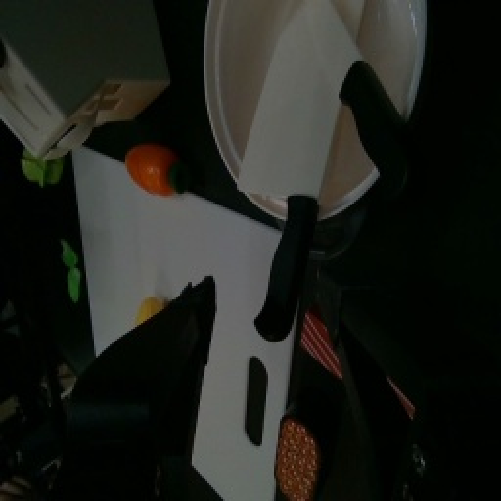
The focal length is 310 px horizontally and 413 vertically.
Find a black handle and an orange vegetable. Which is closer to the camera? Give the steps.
Black handle: pixel (274, 321), depth: about 13.7 cm
Orange vegetable: pixel (153, 167), depth: about 27.9 cm
Depths: 13.7 < 27.9
Closer to the camera: black handle
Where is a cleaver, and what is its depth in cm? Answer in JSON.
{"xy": [292, 153], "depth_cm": 15.8}
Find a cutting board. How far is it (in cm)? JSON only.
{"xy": [137, 243], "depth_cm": 37.0}
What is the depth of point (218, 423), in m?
0.341
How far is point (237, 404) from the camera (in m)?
0.312
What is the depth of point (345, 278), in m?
0.206
